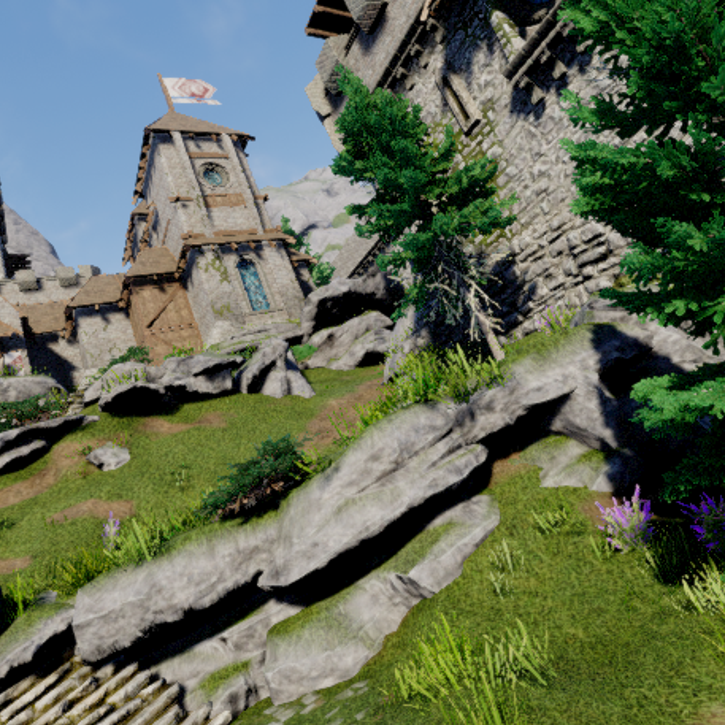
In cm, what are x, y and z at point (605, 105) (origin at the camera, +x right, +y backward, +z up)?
(247, -479, 262)

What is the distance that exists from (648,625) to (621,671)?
0.67 metres

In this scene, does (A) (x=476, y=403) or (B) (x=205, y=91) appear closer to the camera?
(A) (x=476, y=403)

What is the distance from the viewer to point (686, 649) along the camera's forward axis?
457cm

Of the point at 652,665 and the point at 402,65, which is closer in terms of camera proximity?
the point at 652,665

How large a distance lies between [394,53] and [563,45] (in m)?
6.82

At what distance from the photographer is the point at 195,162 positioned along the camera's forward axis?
33.4 metres

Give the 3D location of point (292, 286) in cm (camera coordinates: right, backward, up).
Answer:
(-442, -3274, 509)

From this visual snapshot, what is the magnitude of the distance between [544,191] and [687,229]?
39.6 ft

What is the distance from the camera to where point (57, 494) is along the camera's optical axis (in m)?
14.5

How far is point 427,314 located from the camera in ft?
60.5

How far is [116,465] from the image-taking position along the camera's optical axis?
15547 mm

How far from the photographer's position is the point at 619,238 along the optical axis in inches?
476

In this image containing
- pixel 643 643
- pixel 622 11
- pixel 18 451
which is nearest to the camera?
pixel 622 11

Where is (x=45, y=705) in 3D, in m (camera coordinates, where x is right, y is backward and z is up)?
(-4.66, -8.34, -4.99)

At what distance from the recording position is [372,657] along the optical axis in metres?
7.30

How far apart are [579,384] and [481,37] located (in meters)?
12.3

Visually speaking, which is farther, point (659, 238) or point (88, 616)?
point (88, 616)

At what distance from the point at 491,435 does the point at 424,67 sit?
14.1 metres

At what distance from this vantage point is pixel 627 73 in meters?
5.19

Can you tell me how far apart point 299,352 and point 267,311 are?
21.7 feet

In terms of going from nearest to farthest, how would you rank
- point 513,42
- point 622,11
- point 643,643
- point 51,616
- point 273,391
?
1. point 622,11
2. point 643,643
3. point 51,616
4. point 513,42
5. point 273,391

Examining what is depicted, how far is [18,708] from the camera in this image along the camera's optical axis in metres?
8.34
